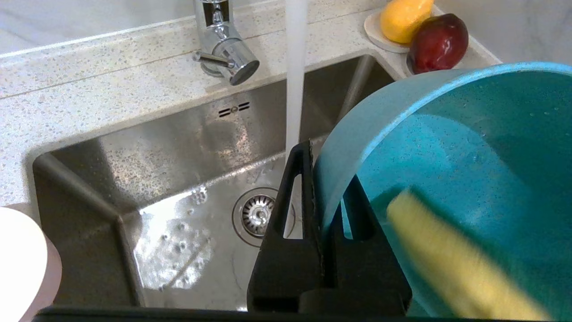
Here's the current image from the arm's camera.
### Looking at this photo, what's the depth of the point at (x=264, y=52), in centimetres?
47.5cm

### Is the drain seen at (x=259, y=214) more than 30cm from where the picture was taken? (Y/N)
Y

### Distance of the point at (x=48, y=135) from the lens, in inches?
14.3in

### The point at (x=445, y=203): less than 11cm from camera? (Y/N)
N

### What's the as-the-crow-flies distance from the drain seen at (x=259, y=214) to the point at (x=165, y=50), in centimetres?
31.9cm

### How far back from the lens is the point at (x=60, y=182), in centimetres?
37.4cm

